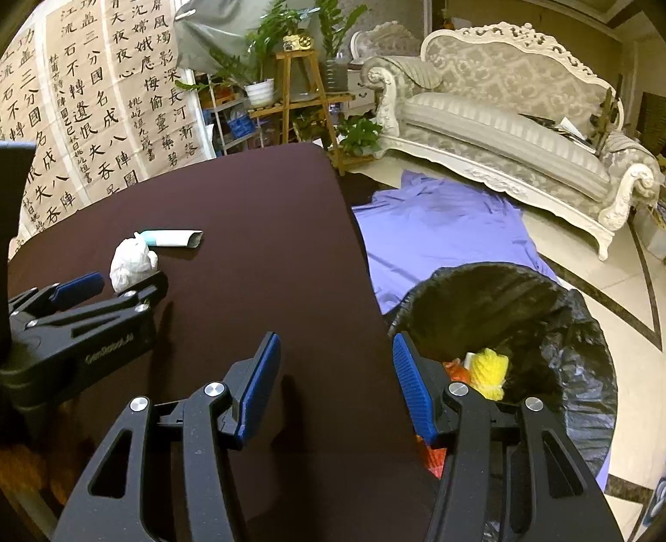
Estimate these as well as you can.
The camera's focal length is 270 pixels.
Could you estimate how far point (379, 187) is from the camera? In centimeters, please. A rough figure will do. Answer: 139 cm
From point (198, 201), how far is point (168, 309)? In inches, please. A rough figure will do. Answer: 6 in
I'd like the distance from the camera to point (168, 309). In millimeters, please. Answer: 156 mm
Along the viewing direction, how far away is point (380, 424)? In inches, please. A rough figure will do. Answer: 4 in
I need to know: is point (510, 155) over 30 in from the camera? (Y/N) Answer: Y
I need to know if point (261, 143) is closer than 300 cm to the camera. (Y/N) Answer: Y
